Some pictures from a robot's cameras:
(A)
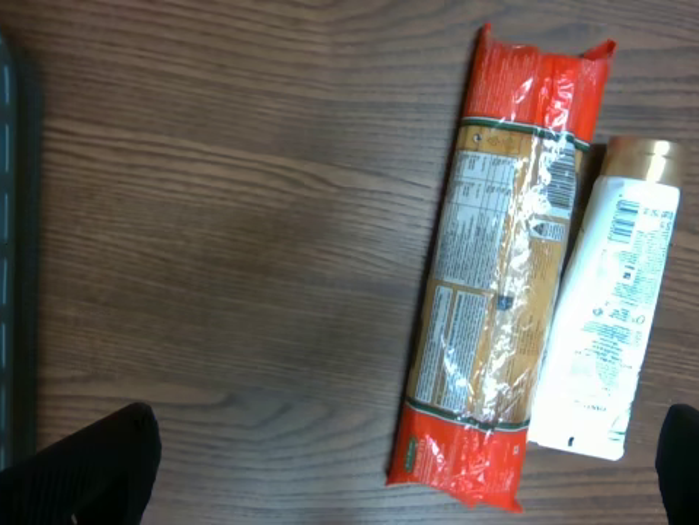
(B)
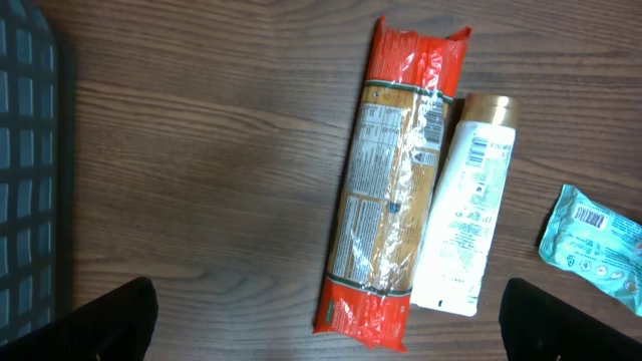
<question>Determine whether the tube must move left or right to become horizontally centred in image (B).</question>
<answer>Left.</answer>
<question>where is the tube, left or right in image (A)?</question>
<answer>Right.</answer>
